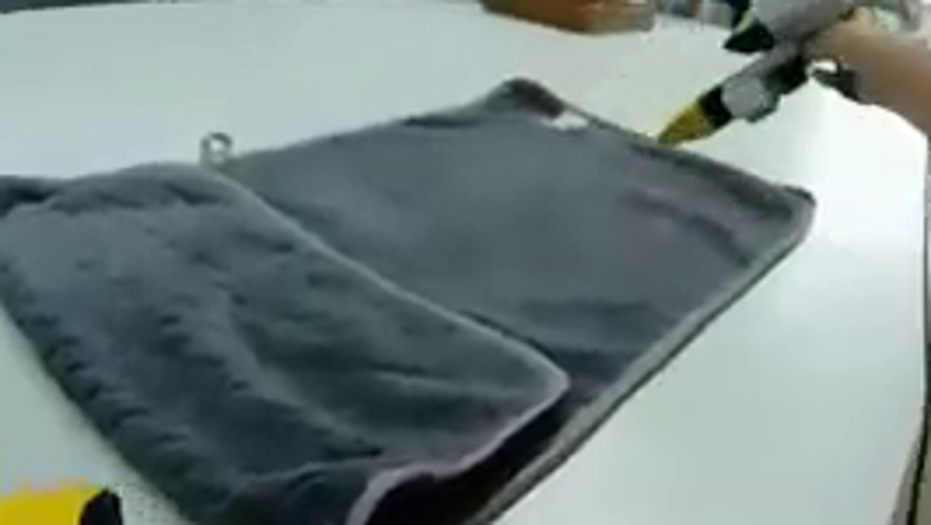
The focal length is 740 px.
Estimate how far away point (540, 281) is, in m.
0.397
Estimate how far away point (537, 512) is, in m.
0.241
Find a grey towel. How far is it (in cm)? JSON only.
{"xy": [344, 341], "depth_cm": 29.8}
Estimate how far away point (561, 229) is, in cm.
47.4
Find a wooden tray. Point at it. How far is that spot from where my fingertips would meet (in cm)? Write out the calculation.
Where the fingertips would meet: pixel (536, 460), depth ≈ 12.4 cm
Wooden tray: pixel (586, 8), depth ≈ 142.1 cm
Forward = object depth - fingertip depth = 142.1 - 12.4 = 129.7 cm
Right of the fingertips ≈ 7.2 cm
Down from the fingertips ≈ -37.2 cm
Total distance = √(forward² + right² + down²) = √(129.7² + 7.2² + (-37.2)²) = 135.1 cm
